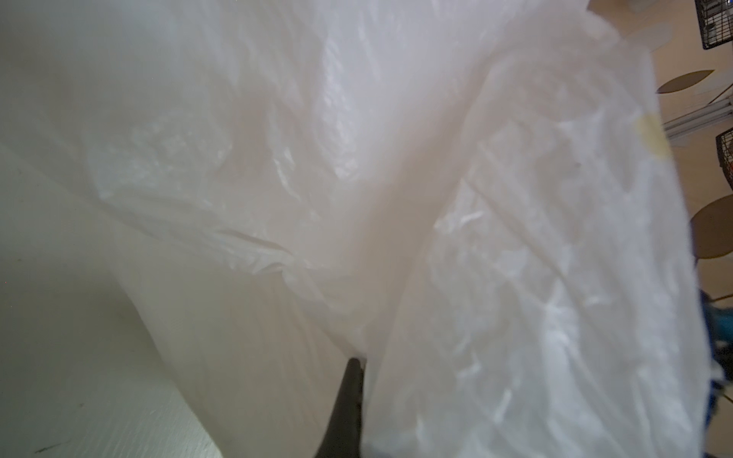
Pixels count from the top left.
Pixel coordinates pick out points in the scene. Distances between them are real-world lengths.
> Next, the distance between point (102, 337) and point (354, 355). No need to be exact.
6 inches
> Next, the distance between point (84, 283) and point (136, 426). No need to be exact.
3 inches
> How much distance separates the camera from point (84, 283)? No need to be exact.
6 inches
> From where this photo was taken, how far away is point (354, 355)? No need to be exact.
7 inches
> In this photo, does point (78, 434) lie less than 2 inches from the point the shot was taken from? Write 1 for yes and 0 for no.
0
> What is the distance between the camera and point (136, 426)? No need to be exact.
6 inches
